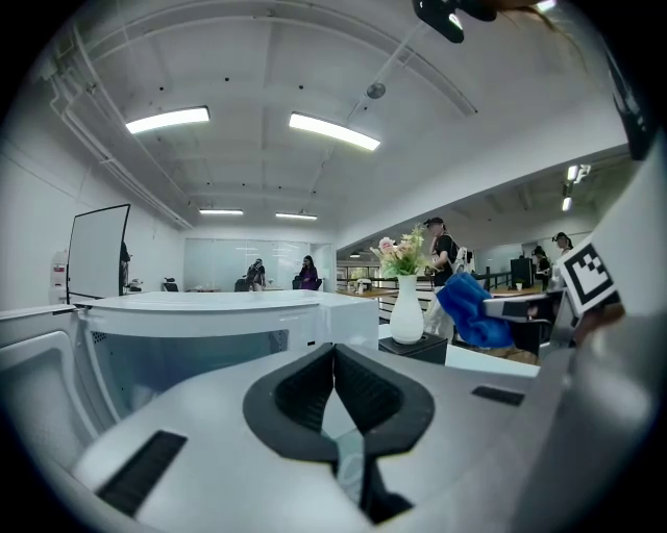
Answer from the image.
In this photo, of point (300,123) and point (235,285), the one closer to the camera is point (300,123).
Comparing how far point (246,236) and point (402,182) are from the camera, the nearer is point (402,182).
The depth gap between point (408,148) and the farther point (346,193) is 6.9 ft.
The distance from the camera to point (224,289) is 14.6 ft.
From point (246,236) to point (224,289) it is 6.3 ft.
